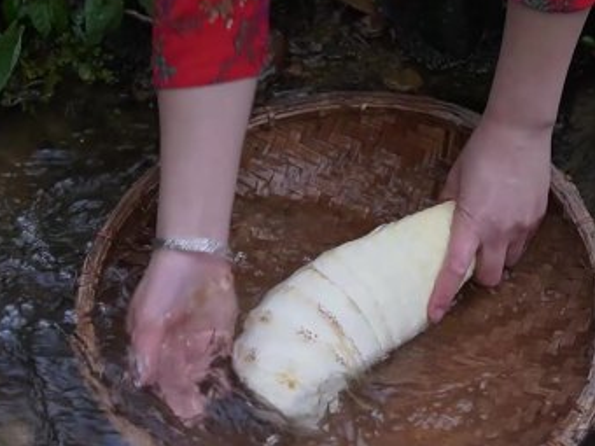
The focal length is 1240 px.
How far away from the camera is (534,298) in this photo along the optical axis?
1952 millimetres

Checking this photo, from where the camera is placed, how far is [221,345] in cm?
174

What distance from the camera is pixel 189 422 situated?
1726mm

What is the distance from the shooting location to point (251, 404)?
1.73 m

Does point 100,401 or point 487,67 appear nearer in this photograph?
point 100,401

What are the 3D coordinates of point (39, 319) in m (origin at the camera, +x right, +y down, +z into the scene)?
(-0.40, 0.15, 1.98)

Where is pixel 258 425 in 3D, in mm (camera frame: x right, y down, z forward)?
(-55, 284, 1742)

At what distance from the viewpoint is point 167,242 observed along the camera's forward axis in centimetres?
173

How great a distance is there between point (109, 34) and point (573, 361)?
1089 mm

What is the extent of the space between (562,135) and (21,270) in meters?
0.96

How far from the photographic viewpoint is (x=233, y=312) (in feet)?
5.76

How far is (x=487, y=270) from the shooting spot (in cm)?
192

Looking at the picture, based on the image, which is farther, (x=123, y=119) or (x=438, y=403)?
(x=123, y=119)

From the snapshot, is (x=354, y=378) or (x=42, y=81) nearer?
(x=354, y=378)

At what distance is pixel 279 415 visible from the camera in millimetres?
1721

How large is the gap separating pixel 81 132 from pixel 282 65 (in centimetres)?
41

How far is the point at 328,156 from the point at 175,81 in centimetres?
51

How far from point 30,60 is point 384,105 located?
695mm

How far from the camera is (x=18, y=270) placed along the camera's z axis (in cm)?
206

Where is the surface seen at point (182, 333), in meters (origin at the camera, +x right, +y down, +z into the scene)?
(-0.16, 0.15, 1.73)

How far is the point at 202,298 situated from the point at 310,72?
78cm
